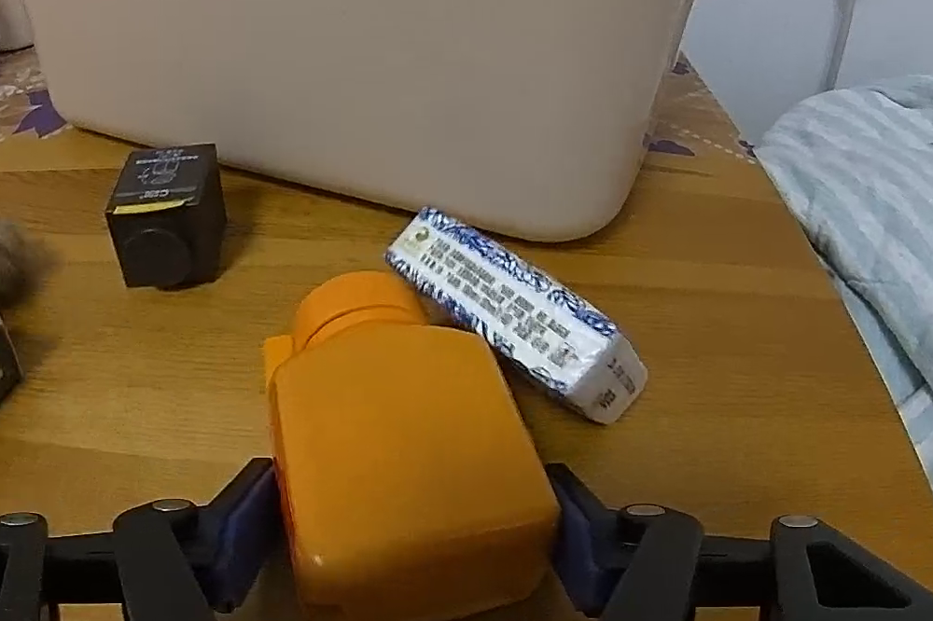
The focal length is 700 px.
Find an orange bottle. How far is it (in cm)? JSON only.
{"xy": [405, 457], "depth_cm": 13.0}
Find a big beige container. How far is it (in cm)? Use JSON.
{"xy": [359, 35], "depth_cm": 19.9}
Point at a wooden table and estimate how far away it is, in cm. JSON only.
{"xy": [741, 316], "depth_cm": 22.0}
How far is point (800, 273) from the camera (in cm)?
23.9
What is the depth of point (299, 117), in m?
0.233
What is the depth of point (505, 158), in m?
0.215
